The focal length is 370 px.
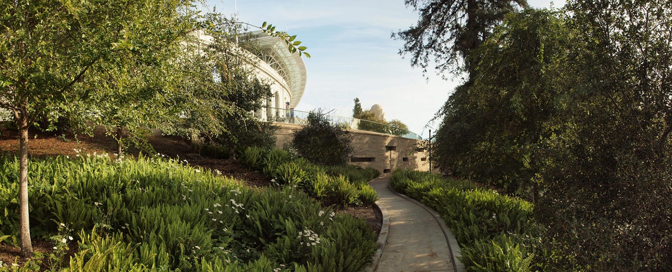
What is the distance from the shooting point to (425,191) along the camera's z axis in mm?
13344

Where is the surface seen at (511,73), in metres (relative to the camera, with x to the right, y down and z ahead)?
(4.71, -1.68, 9.95)

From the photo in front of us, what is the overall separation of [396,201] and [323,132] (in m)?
7.44

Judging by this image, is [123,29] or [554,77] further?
[554,77]

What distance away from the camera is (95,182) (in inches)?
262

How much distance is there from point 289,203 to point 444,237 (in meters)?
3.44

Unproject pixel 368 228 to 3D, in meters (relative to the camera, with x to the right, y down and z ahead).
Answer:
(0.69, 1.98, 7.96)

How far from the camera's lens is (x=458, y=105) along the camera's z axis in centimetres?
1634

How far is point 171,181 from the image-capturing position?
7.87m

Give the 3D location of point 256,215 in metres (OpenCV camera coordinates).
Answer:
(-1.46, 1.46, 6.82)

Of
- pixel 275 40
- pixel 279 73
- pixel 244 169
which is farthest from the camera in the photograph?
pixel 279 73

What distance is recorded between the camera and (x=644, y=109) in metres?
4.22

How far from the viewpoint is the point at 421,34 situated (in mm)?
21688

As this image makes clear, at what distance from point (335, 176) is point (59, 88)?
10.0 meters

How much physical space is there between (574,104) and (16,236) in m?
7.65

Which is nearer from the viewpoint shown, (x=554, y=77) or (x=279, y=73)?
(x=554, y=77)

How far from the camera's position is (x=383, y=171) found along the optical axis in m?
30.2

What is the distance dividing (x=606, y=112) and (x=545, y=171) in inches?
40.0

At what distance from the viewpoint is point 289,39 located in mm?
3893

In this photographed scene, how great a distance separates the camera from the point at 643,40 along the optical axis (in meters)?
4.52

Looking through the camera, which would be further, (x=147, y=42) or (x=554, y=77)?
(x=554, y=77)

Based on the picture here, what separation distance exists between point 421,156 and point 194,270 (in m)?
34.9

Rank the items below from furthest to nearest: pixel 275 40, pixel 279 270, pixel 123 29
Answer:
pixel 275 40, pixel 279 270, pixel 123 29
